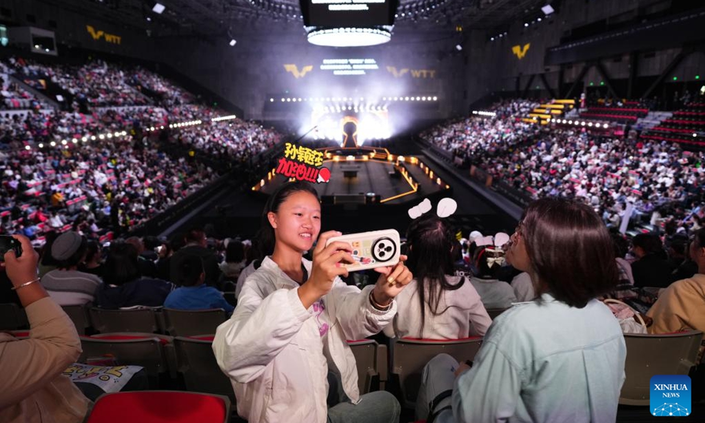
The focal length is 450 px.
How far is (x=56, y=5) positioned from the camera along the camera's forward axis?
27.8 metres

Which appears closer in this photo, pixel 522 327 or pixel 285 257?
pixel 522 327

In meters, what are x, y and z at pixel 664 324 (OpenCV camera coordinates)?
(2.16, 0.78, 3.10)

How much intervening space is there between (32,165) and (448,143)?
81.4 feet

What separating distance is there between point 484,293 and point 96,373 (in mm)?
3002

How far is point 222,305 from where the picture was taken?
161 inches

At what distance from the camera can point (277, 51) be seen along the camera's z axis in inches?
1633

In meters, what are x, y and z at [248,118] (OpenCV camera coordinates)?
(-9.83, -8.77, 42.41)

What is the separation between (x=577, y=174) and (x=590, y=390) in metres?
16.8

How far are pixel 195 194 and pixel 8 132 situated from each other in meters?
6.25

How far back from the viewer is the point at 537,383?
146cm

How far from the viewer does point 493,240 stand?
7172mm

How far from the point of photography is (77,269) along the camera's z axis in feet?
15.1

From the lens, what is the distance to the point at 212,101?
135ft

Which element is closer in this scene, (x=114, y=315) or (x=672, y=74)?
(x=114, y=315)

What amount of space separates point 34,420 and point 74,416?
0.17 m

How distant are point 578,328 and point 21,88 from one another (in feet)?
82.3

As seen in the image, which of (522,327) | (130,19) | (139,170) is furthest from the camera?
(130,19)

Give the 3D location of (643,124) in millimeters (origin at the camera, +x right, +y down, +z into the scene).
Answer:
(12053, -3612, 18516)

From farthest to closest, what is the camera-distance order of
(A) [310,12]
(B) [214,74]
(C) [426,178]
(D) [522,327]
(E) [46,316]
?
(B) [214,74]
(C) [426,178]
(A) [310,12]
(E) [46,316]
(D) [522,327]

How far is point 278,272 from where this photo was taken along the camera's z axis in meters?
2.07

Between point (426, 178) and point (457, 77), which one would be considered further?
point (457, 77)

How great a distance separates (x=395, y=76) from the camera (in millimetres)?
41938
